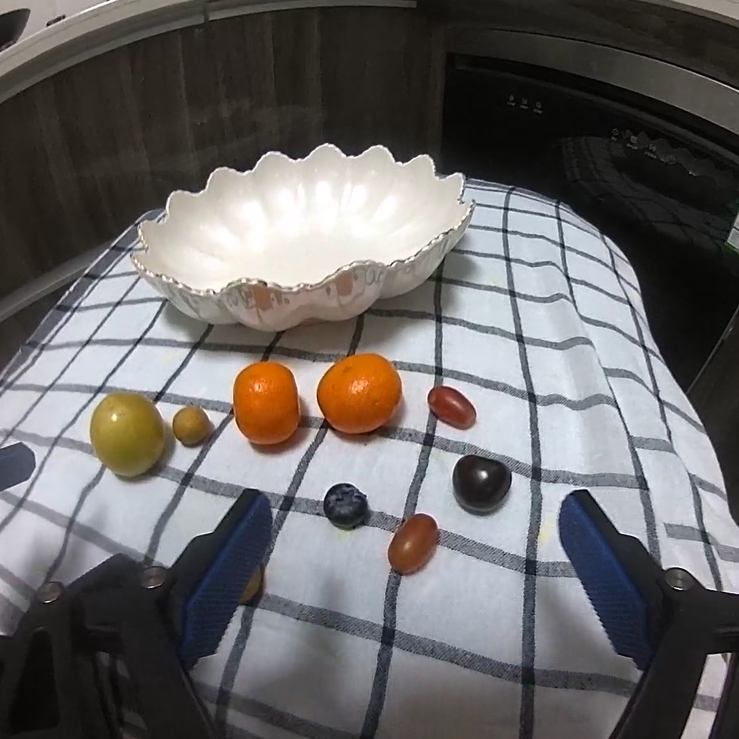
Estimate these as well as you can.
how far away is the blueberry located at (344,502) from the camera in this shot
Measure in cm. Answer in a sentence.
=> The blueberry located at (344,502) lies at roughly 18.4 cm from the camera.
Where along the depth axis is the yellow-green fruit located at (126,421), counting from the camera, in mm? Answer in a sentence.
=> The yellow-green fruit located at (126,421) has a depth from the camera of 178 mm.
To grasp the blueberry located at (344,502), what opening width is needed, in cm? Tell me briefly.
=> The blueberry located at (344,502) has a width of 2.2 cm.
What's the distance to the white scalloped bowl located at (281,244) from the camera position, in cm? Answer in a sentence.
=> The white scalloped bowl located at (281,244) has a depth from the camera of 36.9 cm.
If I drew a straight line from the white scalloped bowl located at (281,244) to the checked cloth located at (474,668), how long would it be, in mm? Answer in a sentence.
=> The distance separating the white scalloped bowl located at (281,244) and the checked cloth located at (474,668) is roughly 374 mm.
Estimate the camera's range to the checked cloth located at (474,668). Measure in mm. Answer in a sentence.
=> The estimated depth of the checked cloth located at (474,668) from the camera is 138 mm.
